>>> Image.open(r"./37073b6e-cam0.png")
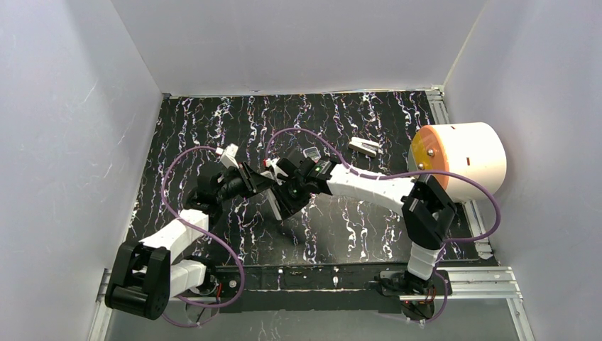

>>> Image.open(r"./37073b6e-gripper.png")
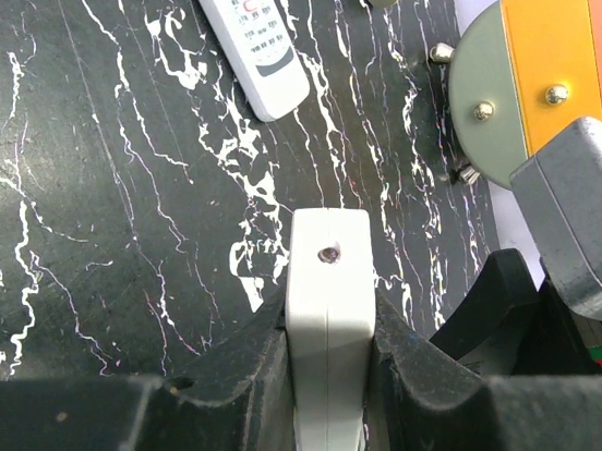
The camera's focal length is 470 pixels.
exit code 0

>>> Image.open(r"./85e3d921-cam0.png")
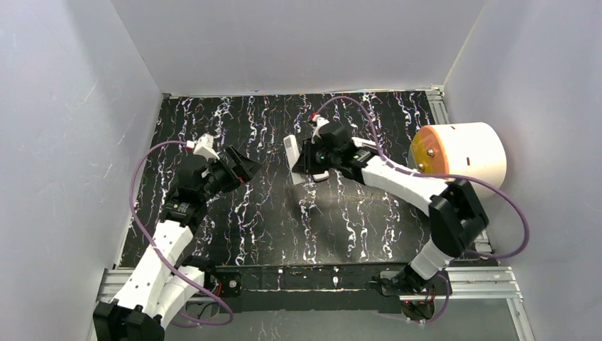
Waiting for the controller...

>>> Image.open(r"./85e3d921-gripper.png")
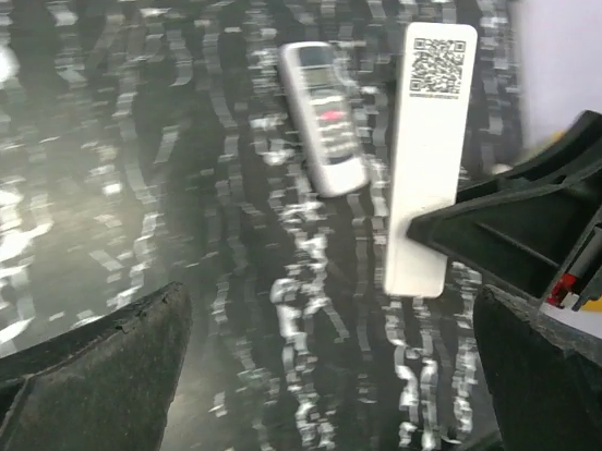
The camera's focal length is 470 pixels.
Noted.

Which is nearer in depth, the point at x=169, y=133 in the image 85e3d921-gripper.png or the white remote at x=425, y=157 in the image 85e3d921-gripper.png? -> the white remote at x=425, y=157 in the image 85e3d921-gripper.png
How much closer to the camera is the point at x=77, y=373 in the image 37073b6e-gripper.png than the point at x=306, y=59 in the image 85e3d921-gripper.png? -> 19.3 centimetres
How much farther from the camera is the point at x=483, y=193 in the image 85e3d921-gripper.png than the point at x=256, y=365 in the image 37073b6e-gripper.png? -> 18.2 centimetres
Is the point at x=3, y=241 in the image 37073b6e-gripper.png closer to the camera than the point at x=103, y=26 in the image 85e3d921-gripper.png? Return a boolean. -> true
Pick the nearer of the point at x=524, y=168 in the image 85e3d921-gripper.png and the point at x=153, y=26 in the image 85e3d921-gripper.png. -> the point at x=524, y=168 in the image 85e3d921-gripper.png
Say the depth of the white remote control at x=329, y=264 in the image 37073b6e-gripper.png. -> 11.3 centimetres
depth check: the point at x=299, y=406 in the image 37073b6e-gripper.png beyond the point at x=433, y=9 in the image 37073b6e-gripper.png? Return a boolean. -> false
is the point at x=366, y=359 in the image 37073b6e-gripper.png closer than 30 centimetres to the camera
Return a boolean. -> true
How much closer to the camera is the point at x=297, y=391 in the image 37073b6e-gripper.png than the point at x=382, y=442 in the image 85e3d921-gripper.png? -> 31.6 centimetres
